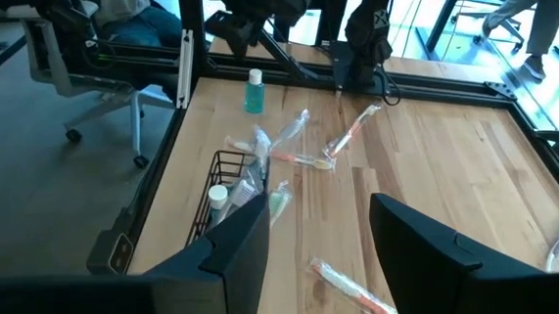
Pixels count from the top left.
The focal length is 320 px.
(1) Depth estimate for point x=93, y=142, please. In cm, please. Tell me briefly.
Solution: 165.7 centimetres from the camera.
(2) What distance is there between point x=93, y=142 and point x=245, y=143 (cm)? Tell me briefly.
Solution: They're about 139.5 centimetres apart.
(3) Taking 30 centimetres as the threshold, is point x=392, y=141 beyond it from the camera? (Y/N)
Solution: Y
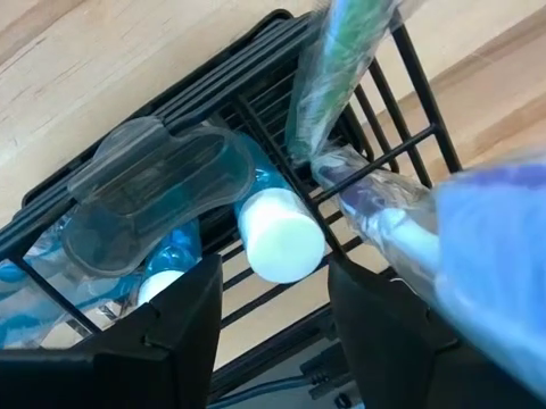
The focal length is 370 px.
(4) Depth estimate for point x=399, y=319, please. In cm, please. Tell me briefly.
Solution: 6.9 centimetres from the camera.
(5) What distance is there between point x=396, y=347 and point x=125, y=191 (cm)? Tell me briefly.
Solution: They're about 7.9 centimetres apart.
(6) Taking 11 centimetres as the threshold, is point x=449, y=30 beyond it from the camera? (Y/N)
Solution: Y
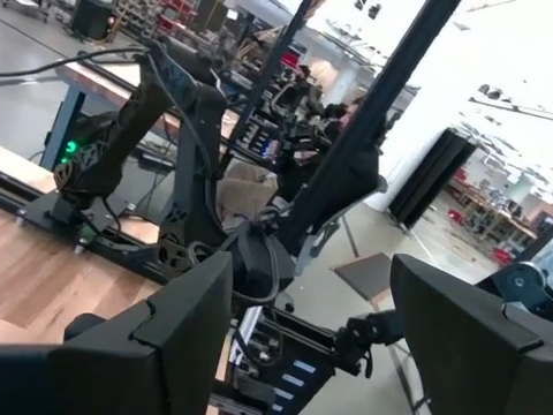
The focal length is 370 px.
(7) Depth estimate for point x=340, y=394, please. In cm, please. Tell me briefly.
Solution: 208.2 centimetres from the camera.
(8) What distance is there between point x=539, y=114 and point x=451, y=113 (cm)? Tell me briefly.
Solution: They're about 98.4 centimetres apart.
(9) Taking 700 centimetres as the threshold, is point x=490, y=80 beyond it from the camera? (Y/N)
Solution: N
